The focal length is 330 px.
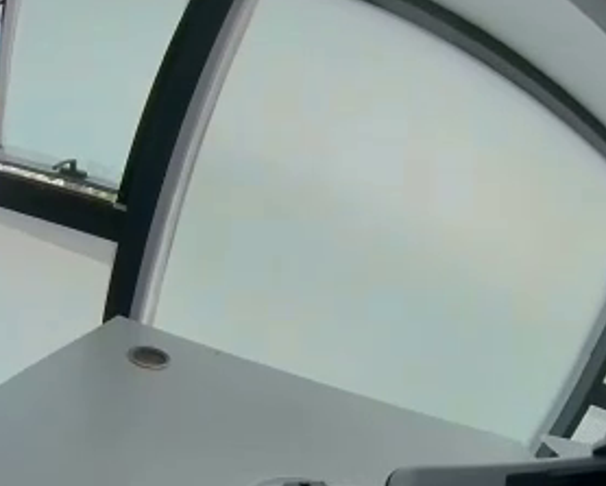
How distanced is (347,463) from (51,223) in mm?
964

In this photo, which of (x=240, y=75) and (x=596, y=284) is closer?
(x=240, y=75)

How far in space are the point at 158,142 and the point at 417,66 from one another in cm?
72.0

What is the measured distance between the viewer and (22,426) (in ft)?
0.71

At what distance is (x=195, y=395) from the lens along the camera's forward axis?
38.0 centimetres

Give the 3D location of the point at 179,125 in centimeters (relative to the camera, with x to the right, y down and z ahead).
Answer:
(-29.4, -29.3, 78.3)

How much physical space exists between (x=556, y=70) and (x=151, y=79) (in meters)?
1.18

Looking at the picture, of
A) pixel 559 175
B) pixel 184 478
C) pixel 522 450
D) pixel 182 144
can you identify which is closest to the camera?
pixel 184 478

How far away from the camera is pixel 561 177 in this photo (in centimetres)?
94.1

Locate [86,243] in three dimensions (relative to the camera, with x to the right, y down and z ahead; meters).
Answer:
(-0.596, -0.022, 0.827)

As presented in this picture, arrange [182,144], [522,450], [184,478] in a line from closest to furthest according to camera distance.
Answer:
[184,478]
[522,450]
[182,144]

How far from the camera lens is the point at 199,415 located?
1.123 feet

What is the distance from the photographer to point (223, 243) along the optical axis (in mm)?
880

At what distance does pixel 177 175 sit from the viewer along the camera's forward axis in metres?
0.83

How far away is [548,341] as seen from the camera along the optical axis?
3.182 feet

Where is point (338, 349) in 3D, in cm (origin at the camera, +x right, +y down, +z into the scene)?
(10.6, 30.8, 91.4)

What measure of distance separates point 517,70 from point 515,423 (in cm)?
120.4

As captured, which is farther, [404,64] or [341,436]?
[404,64]

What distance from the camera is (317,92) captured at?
0.88m

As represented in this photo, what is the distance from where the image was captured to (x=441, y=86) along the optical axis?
2.950 ft

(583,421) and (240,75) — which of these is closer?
(240,75)

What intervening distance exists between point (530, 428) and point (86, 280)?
163.2 centimetres

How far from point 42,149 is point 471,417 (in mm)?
1785
